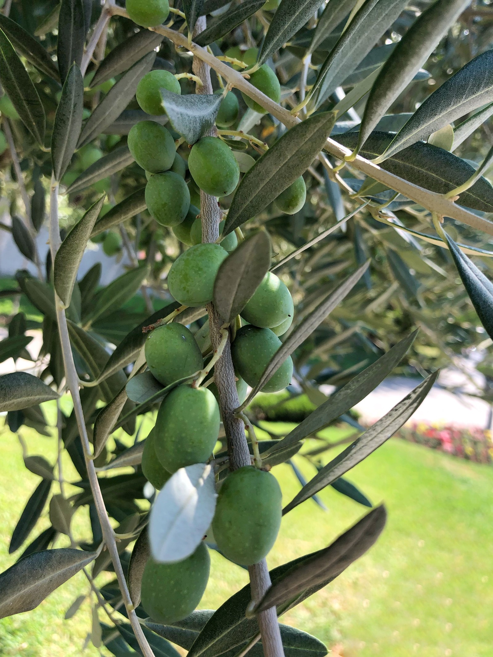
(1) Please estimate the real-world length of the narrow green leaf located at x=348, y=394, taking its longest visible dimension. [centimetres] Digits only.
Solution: 5.3
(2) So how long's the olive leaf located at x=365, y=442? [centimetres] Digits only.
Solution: 5.5
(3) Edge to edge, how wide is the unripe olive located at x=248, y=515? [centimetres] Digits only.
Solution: 1.6
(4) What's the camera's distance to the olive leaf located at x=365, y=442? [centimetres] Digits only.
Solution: 19.0
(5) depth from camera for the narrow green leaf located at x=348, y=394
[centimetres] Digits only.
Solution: 19.9
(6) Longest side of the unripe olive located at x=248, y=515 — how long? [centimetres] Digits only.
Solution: 2.4
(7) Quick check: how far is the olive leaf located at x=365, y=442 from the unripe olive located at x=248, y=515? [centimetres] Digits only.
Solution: 3.9
